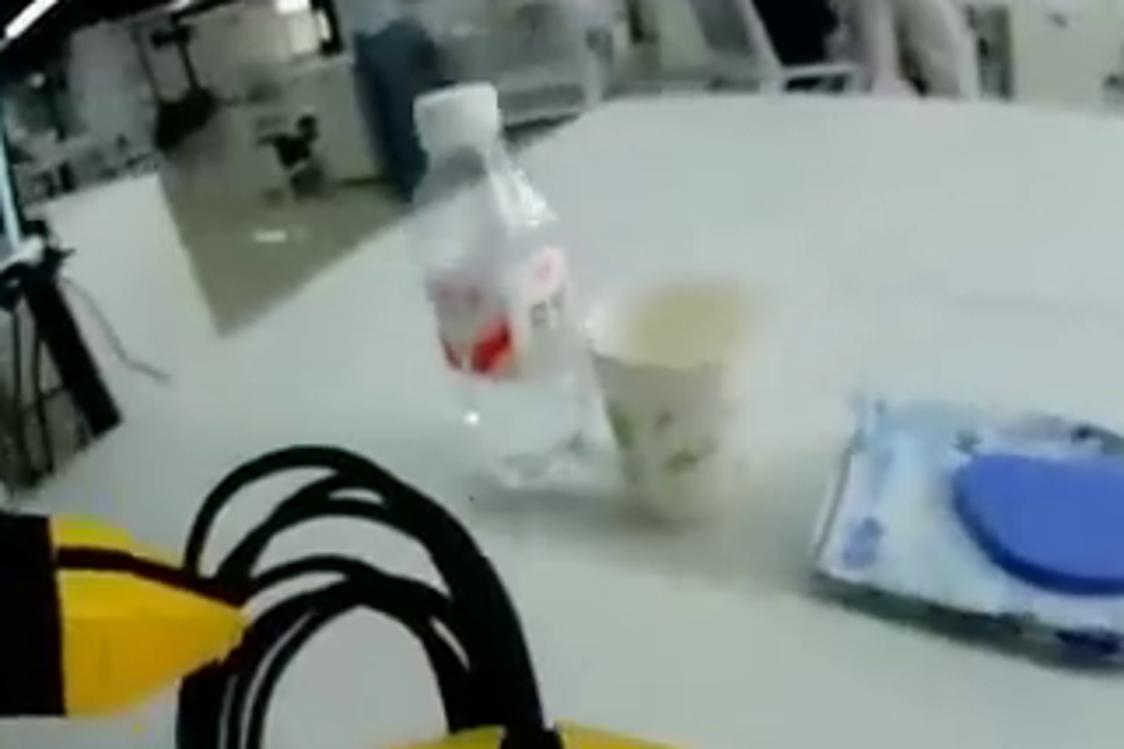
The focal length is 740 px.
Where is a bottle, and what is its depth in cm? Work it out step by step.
Pixel: (495, 274)
Opposite edges: (433, 301), (566, 267)
Size in the image = √((566 − 433)² + (301 − 267)²) = 137 px
Actual size ≈ 5.5 cm
Distance = focal length × actual size / size in the image = 740 × 5.5 / 137 = 29.7 cm
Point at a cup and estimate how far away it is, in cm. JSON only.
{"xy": [667, 337], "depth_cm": 27.5}
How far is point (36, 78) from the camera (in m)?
4.395
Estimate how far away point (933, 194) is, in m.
0.545
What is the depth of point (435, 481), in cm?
36.6
